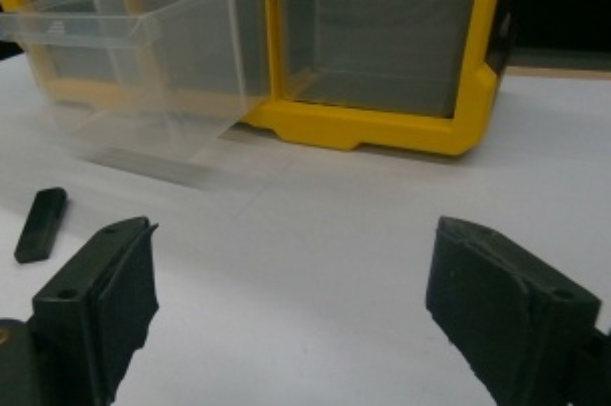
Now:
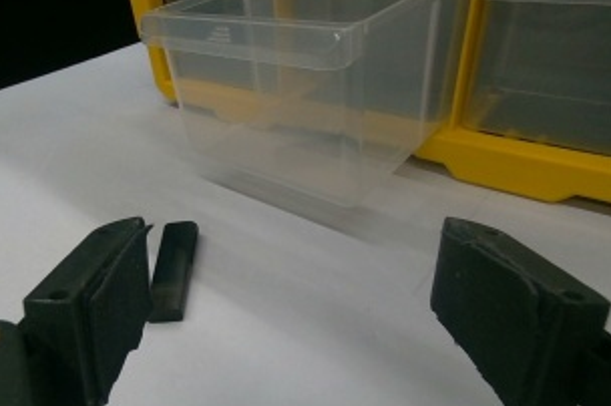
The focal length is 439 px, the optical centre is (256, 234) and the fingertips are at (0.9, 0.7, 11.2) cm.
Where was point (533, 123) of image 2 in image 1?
[338, 93]
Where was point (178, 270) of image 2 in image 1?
[45, 222]
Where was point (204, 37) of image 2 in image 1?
[45, 30]
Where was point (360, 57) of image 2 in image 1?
[159, 38]
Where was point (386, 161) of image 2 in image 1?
[217, 129]
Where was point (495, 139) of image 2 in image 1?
[306, 106]
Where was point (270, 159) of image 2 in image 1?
[131, 136]
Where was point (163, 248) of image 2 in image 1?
[34, 208]
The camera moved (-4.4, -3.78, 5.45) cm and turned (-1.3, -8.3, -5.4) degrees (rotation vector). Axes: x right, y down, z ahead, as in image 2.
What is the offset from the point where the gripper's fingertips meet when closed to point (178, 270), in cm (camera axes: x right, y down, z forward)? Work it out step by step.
In image 1: (45, 222)
Lens distortion: small
With the camera's turn undone = (45, 222) rotated by (1.3, 8.3, 5.4) degrees = (121, 197)
Parallax in y = 197 − 270 = -73 px
Pixels from centre = 197 − 234 = -37 px
Depth = (focal length × move down − pixels from centre × move ahead) / parallax = (439 × (-3.78) − (-37) × 5.45) / (-73) = (-1659.42 − (-201.65)) / (-73) = -1457.77 / (-73) = 20.0 cm
Right of the camera = (x − centre x) × depth / focal length = (178 − 256) × 20.0 / 439 = -3.6 cm
Down from the camera = (y − centre y) × depth / focal length = (270 − 234) × 20.0 / 439 = 1.6 cm
From the fingertips = (right, down, depth) − fingertips = (-3.6, 1.6, 20.0) − (0.9, 0.7, 11.2) = (-4.5, 0.9, 8.8) cm
Between the fingers? no
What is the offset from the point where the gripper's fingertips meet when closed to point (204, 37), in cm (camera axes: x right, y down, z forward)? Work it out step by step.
In image 1: (45, 30)
Lens distortion: small
With the camera's turn undone = (45, 30) rotated by (1.3, 8.3, 5.4) degrees = (136, 14)
Parallax in x = 136 − 204 = -68 px
Pixels from centre = 136 − 256 = -120 px
Depth = (focal length × move right − pixels from centre × move ahead) / parallax = (439 × (-4.4) − (-120) × 5.45) / (-68) = (-1931.6 − (-654)) / (-68) = -1277.6 / (-68) = 18.8 cm
Right of the camera = (x − centre x) × depth / focal length = (204 − 256) × 18.8 / 439 = -2.2 cm
Down from the camera = (y − centre y) × depth / focal length = (37 − 234) × 18.8 / 439 = -8.4 cm
From the fingertips = (right, down, depth) − fingertips = (-2.2, -8.4, 18.8) − (0.9, 0.7, 11.2) = (-3.1, -9.1, 7.6) cm
Between the fingers? no
